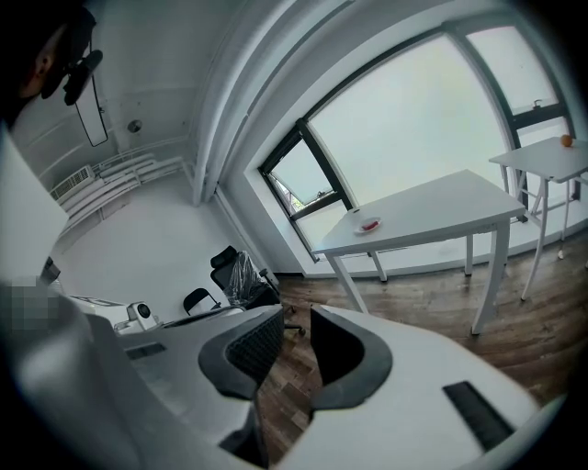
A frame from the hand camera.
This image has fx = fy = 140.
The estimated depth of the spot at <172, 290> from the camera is 1.65m.
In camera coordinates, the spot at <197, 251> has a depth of 2.02m.
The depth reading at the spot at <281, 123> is 1.11m.
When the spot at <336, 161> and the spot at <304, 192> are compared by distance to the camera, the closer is the spot at <336, 161>.
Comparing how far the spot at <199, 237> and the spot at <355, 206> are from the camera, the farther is the spot at <199, 237>.
